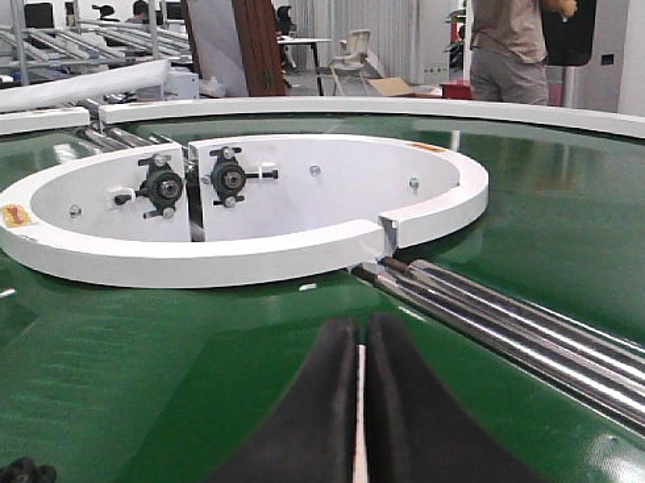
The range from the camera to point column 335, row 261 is 656 millimeters.
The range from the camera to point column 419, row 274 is 663 millimeters.
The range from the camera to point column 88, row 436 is 436 millimeters.
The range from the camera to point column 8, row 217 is 743 millimeters.
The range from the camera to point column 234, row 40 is 2104 millimeters.
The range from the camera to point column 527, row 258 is 700 millimeters.
